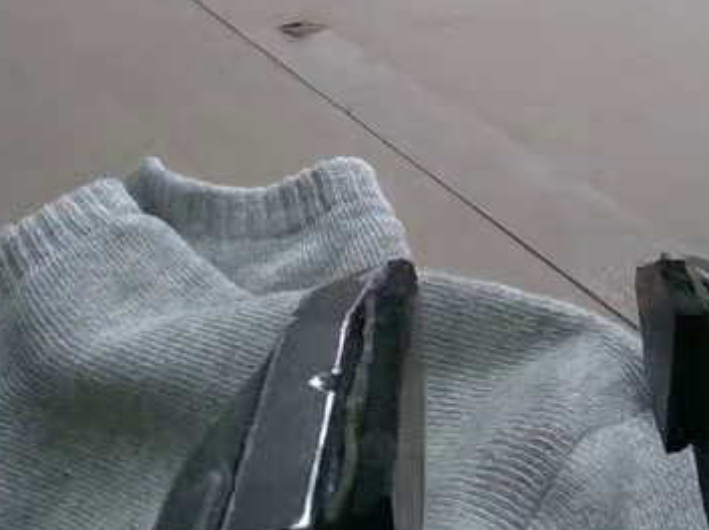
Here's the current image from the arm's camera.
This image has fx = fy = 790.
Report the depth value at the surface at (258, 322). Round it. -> 13 centimeters
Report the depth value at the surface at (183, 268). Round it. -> 16 centimeters
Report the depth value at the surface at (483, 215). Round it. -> 18 centimeters
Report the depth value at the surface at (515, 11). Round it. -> 22 centimeters
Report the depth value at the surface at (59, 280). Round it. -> 16 centimeters
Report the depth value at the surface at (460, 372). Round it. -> 13 centimeters
